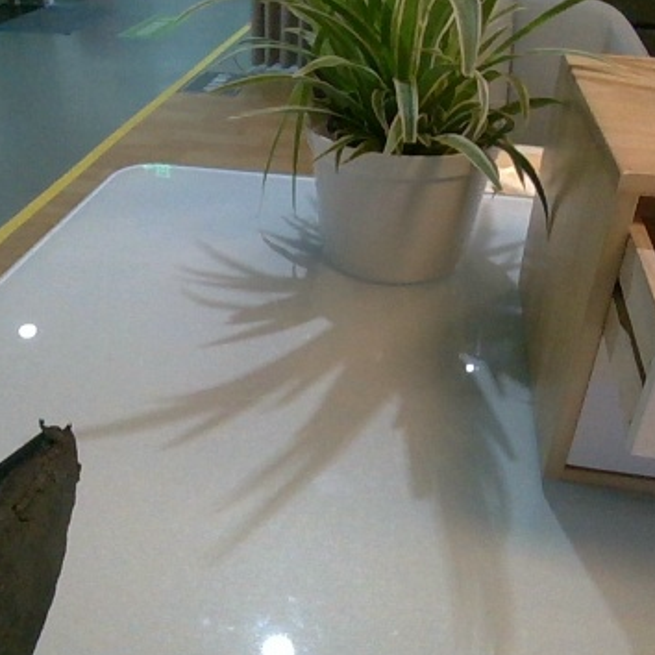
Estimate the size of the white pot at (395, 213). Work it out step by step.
Physical span ≈ 13.8 cm
Opposite edges: (319, 204), (471, 227)
Span in the image = √((471 - 319)² + (227 - 204)²) = 154 px
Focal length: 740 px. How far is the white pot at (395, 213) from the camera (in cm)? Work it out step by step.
Distance from the camera = focal length × physical span / span in the image = 740 × 13.8 / 154 = 66.3 cm
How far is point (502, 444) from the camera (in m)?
0.499
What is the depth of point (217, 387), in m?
0.554
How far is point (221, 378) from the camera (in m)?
0.563
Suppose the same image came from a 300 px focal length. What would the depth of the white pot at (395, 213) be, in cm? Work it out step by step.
Distance from the camera = focal length × physical span / span in the image = 300 × 13.8 / 154 = 26.9 cm
